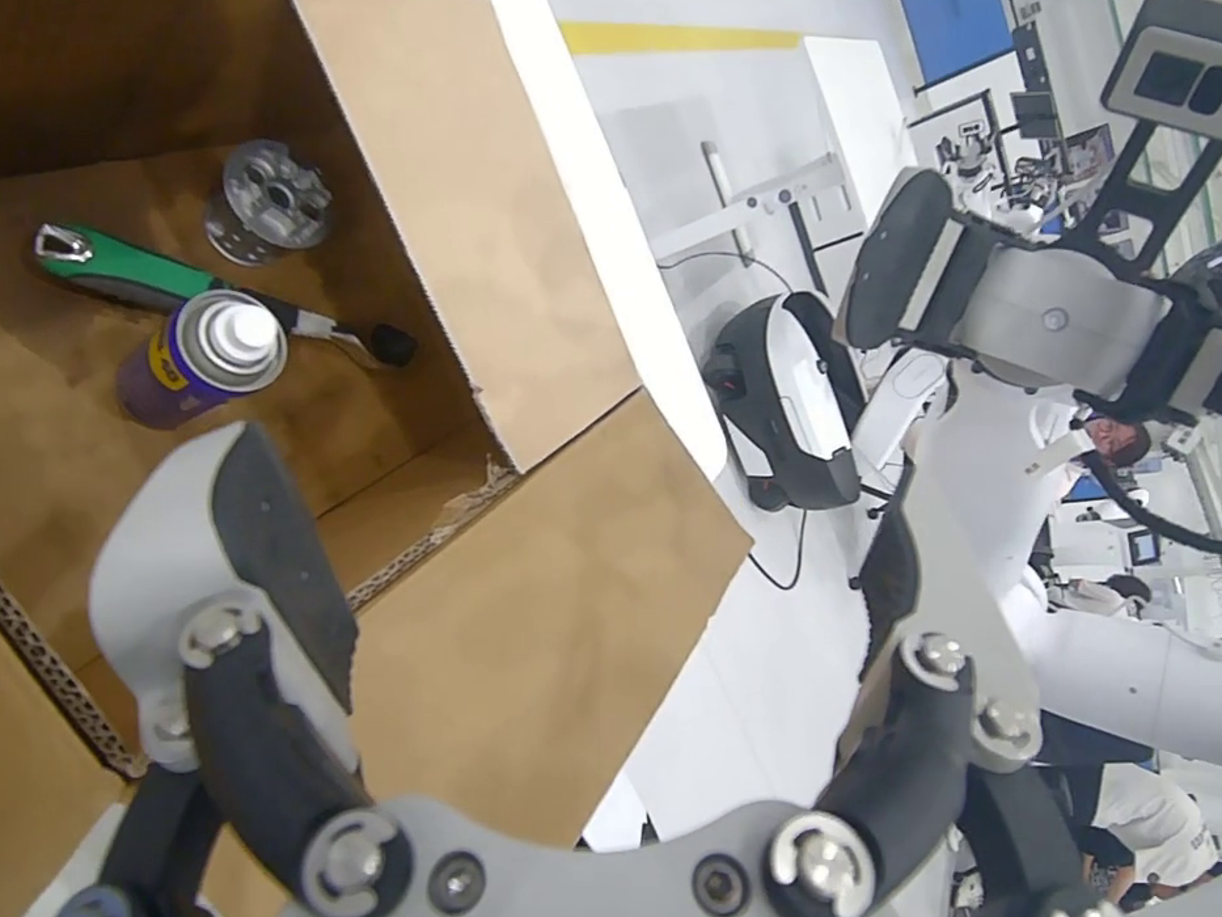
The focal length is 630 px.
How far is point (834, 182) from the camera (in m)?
1.560
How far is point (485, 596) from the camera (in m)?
0.257
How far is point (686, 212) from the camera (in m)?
2.170
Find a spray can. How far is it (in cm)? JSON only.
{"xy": [220, 349], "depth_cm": 24.8}
